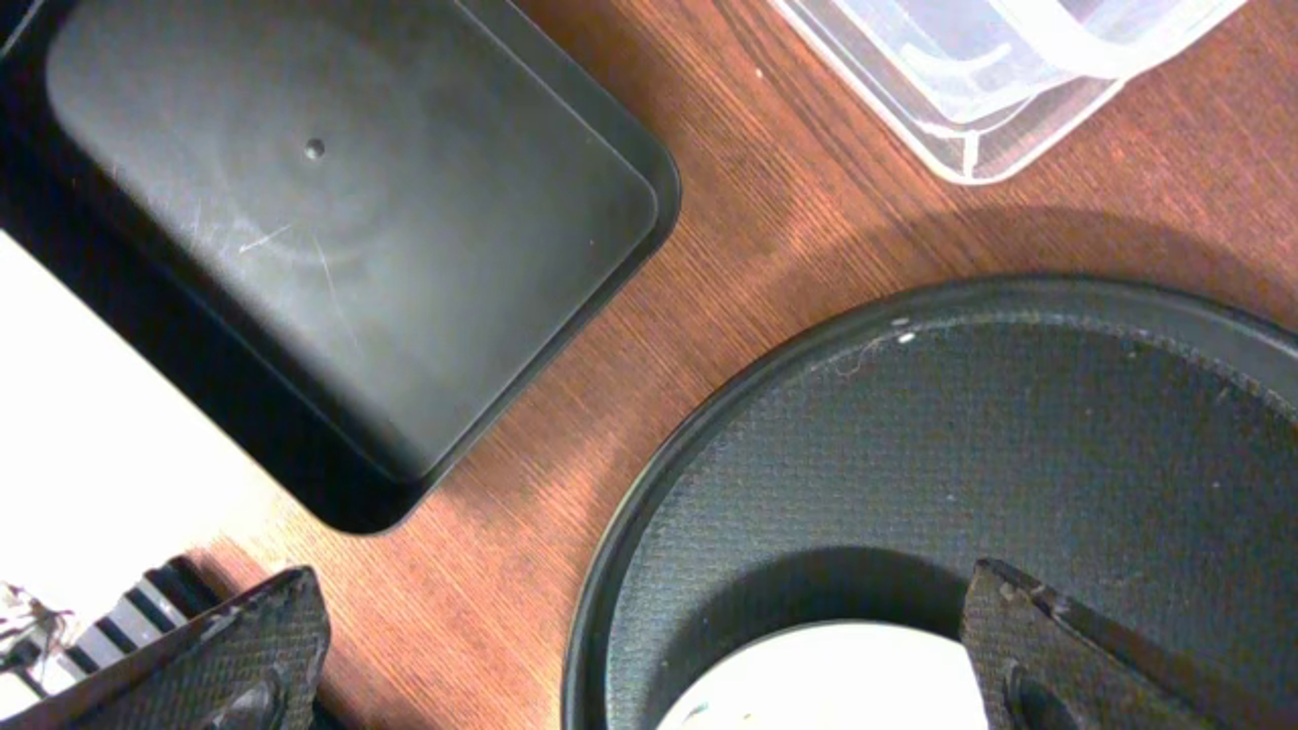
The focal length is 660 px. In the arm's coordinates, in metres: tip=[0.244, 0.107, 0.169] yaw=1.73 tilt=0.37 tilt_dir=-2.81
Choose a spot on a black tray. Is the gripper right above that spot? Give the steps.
Black tray: pixel (345, 195)
Spot straight below the gripper: (677, 410)
Error right in the image ≈ -0.139 m
Error up in the image ≈ 0.087 m
Image right, in the arm's axes = (cos(yaw), sin(yaw)) = (cos(1.73), sin(1.73)) = (-0.159, 0.987)
Image up, in the arm's axes = (-sin(yaw), cos(yaw)) = (-0.987, -0.159)
Move = error right × image right + error up × image up = -0.139 × (-0.159, 0.987) + 0.087 × (-0.987, -0.159) = (-0.064, -0.151) m
New position = tip + move = (0.244, 0.107) + (-0.064, -0.151) = (0.180, -0.044) m
Length of the move = √((-0.064)² + (-0.151)²) = 0.164 m
Lined up (within 0.02 m)? 0.164 ≥ 0.02, so no
